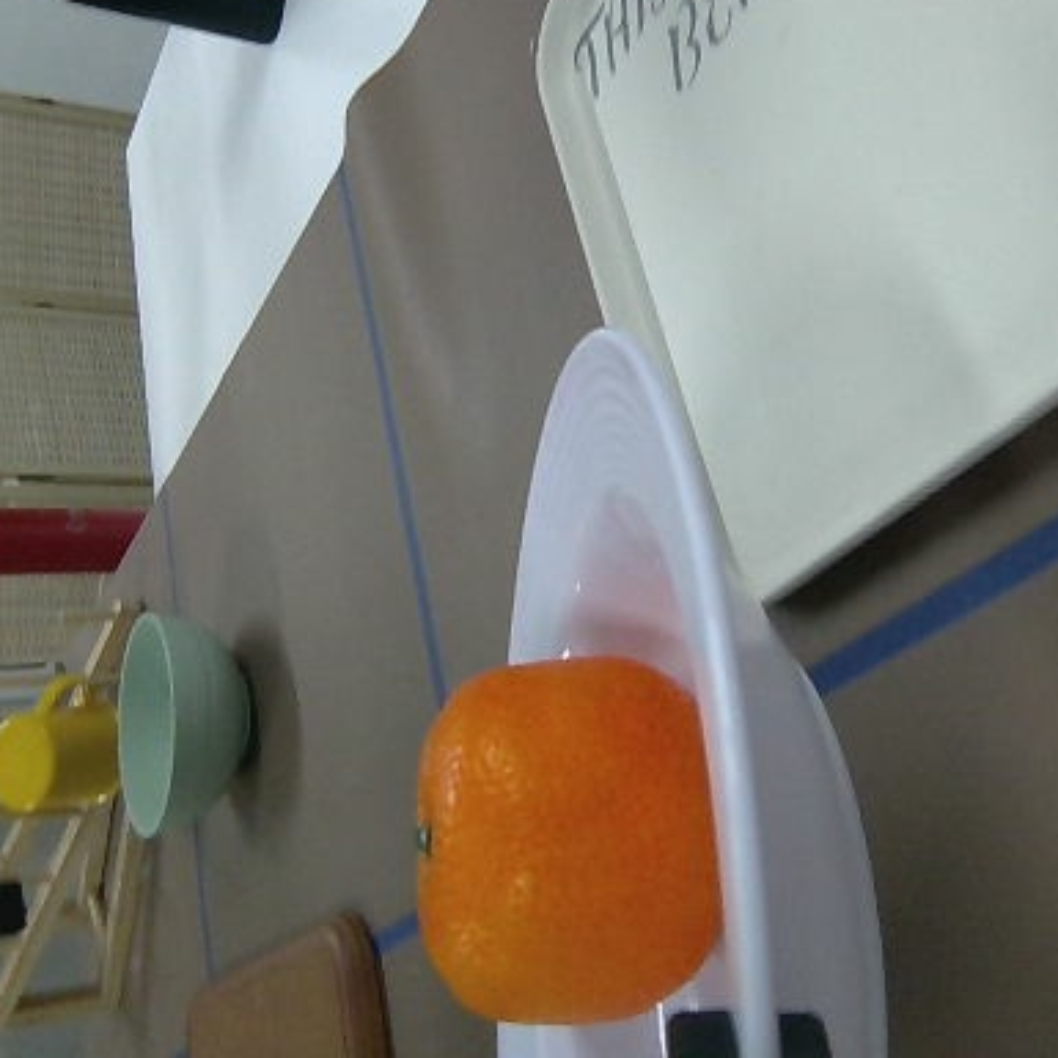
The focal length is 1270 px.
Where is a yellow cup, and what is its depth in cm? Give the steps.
Location: (53, 754)
Endpoints: (52, 682), (52, 809)
Span in the image = 809 - 682 = 127 px
Physical span ≈ 8.8 cm
Depth = focal length · physical span / span in the image = 1270 · 8.8 / 127 = 88.0 cm
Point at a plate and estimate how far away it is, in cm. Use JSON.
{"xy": [622, 575], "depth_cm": 26.3}
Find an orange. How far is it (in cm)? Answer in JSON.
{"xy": [567, 836], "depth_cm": 19.0}
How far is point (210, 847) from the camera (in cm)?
85.7
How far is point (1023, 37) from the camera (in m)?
0.329
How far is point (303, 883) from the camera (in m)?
0.714
